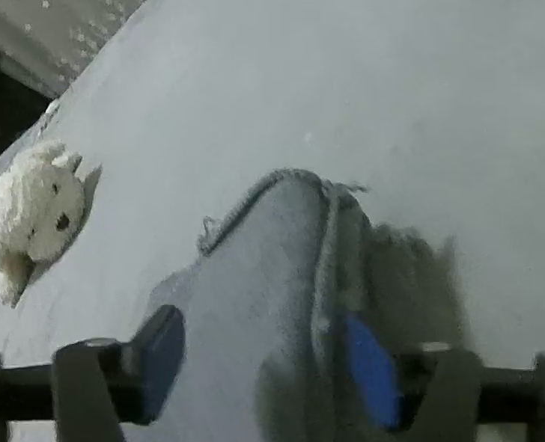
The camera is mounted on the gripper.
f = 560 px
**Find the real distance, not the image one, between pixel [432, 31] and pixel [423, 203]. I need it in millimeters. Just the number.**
126

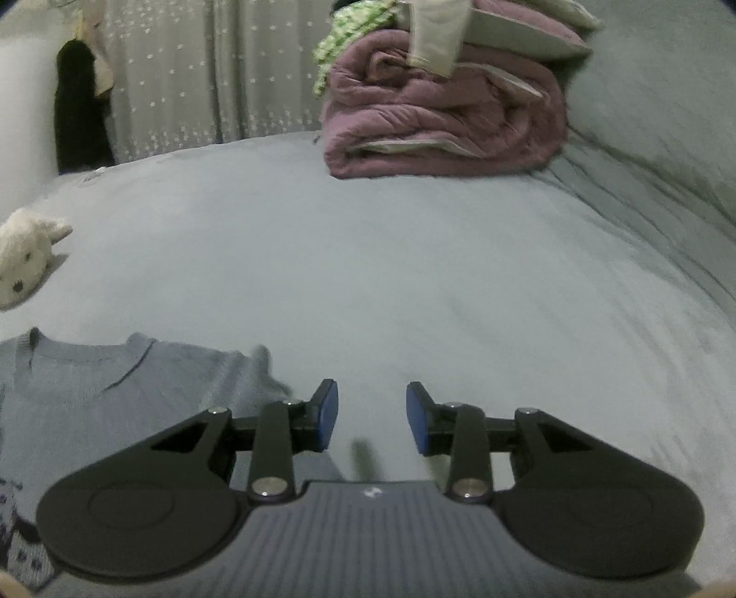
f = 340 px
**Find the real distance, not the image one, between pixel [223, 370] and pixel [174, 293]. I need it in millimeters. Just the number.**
139

